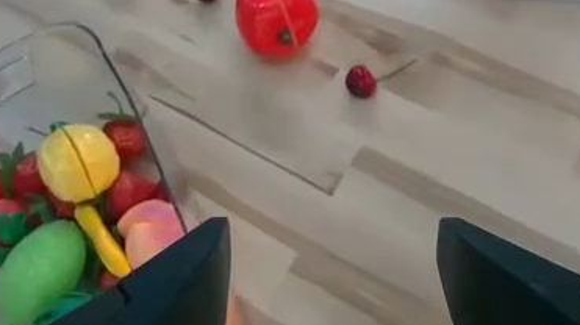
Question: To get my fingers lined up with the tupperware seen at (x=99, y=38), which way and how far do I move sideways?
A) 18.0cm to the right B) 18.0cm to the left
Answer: B

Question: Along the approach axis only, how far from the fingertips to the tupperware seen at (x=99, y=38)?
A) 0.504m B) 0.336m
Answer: B

